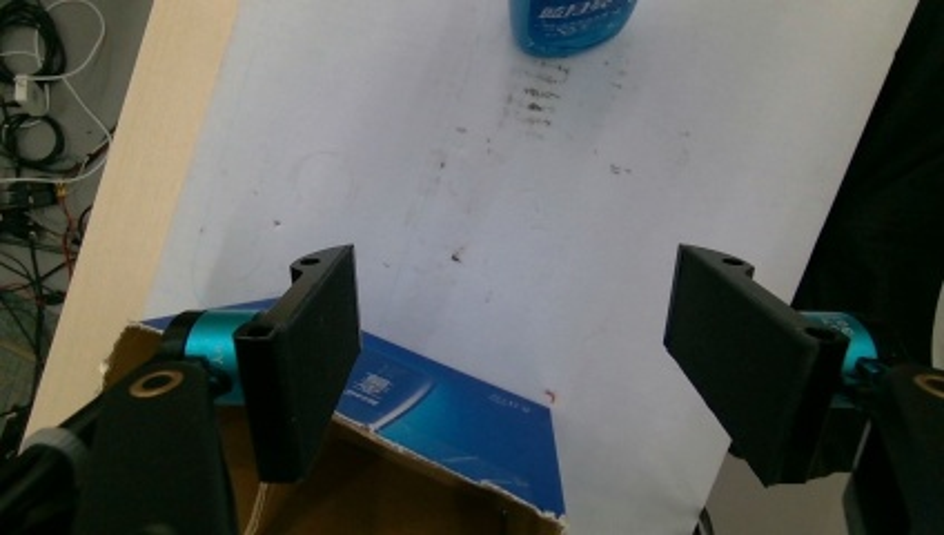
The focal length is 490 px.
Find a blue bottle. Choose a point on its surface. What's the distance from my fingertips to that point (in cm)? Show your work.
Where the fingertips would meet: pixel (513, 299), depth ~ 11.4 cm
Blue bottle: pixel (559, 27), depth ~ 33.7 cm
Forward = object depth - fingertip depth = 33.7 - 11.4 = 22.3 cm
Right of the fingertips ~ 5.2 cm
Down from the fingertips ~ -17.5 cm
Total distance = sqrt(forward**2 + right**2 + down**2) = sqrt(22.3**2 + 5.2**2 + (-17.5)**2) = 28.8 cm
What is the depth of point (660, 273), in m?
0.380
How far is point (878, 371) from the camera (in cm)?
7.2
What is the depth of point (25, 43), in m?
1.106
